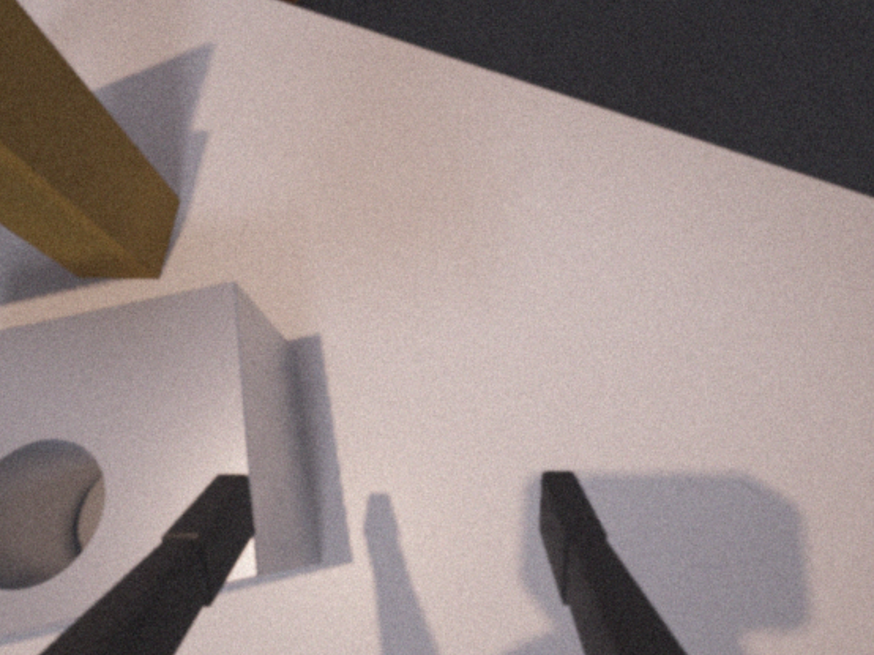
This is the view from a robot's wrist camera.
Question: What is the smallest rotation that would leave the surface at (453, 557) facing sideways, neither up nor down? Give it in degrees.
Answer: 90

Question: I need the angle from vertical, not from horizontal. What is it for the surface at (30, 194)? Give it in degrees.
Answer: 0

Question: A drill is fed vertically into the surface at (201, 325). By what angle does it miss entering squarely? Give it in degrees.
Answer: 0

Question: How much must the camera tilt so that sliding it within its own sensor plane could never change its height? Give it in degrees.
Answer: 24

